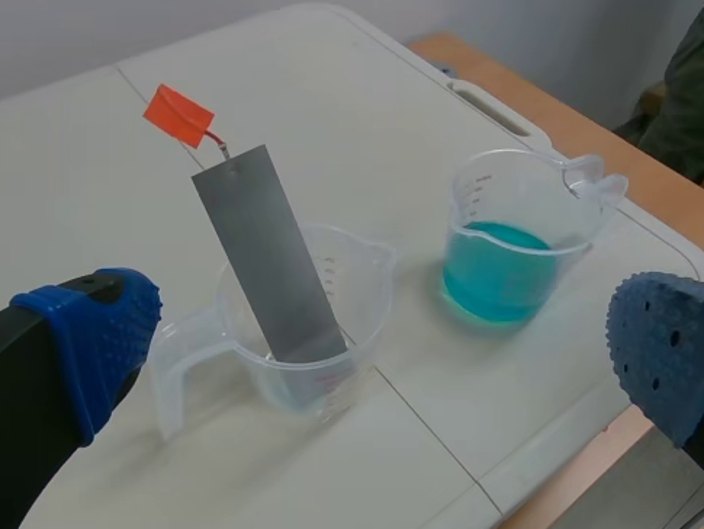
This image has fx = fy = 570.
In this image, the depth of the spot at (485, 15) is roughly 1.059 m.
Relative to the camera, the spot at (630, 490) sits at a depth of 1.031 m.
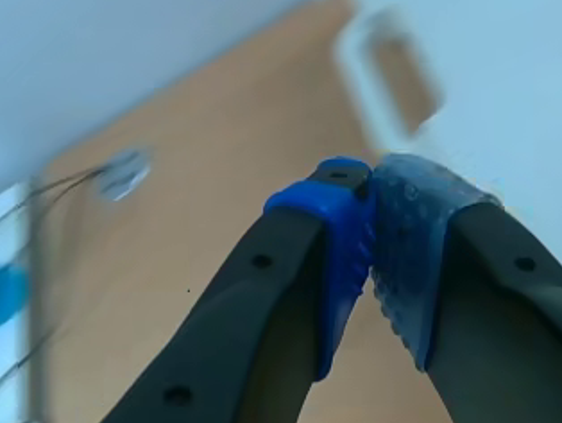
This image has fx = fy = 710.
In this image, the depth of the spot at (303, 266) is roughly 0.096 m.
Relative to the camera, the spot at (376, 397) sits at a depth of 0.545 m.
